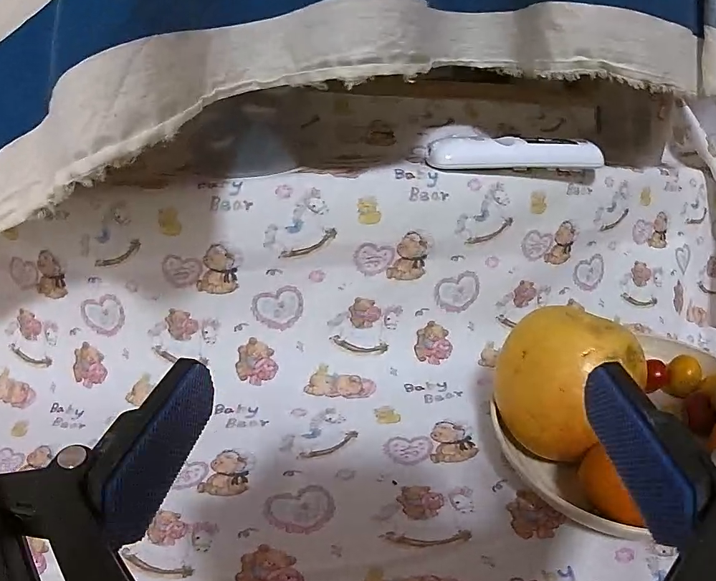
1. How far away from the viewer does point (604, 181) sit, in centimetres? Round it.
32
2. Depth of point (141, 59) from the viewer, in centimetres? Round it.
15
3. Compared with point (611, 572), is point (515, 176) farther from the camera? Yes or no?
Yes
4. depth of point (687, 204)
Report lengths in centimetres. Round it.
35
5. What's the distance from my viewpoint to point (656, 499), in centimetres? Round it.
6
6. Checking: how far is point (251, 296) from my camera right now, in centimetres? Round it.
30
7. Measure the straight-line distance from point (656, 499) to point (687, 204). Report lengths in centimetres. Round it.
41
